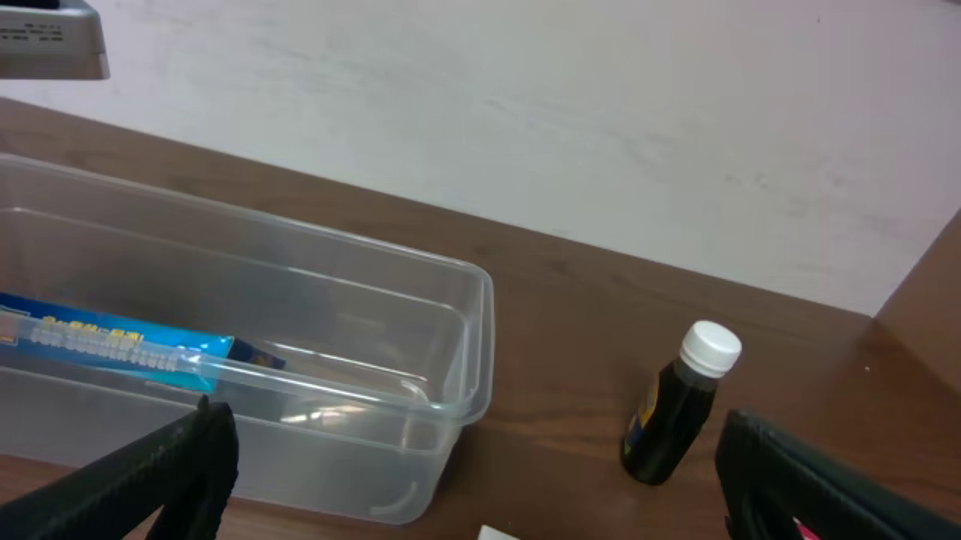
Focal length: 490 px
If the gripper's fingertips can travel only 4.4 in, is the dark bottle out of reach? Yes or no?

Yes.

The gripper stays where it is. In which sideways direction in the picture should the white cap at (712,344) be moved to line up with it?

Left.

